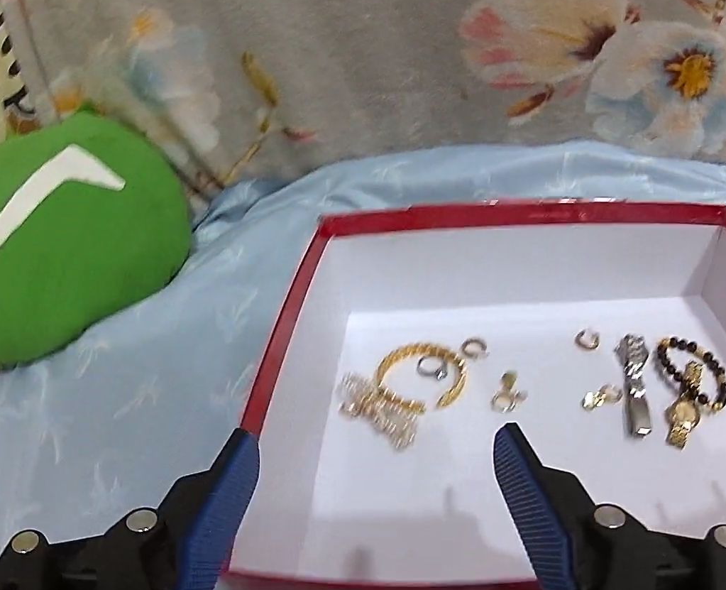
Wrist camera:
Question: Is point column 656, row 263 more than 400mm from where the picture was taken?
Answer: no

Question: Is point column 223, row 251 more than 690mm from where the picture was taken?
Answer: no

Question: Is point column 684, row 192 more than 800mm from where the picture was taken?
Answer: no

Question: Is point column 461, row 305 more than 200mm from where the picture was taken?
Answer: yes

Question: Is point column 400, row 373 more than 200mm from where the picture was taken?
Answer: yes

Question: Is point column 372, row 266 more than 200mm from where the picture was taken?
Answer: yes

